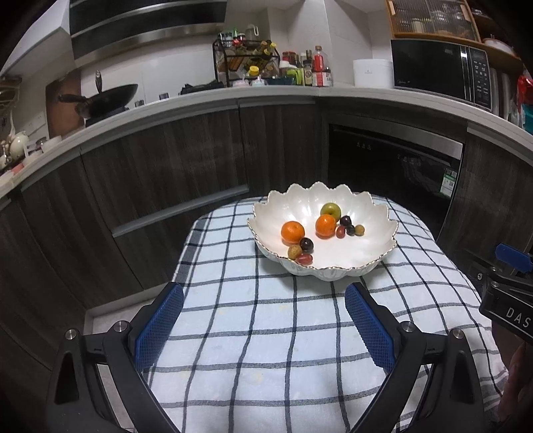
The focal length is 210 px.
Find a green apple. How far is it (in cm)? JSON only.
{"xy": [330, 210], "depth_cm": 41.8}
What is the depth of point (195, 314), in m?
0.279
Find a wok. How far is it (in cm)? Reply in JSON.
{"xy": [110, 97], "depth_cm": 51.6}
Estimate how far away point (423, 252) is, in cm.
33.0
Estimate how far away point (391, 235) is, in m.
0.316
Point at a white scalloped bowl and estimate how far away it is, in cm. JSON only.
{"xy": [353, 256], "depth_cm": 34.9}
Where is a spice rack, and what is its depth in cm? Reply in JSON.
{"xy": [247, 63], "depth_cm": 88.9}
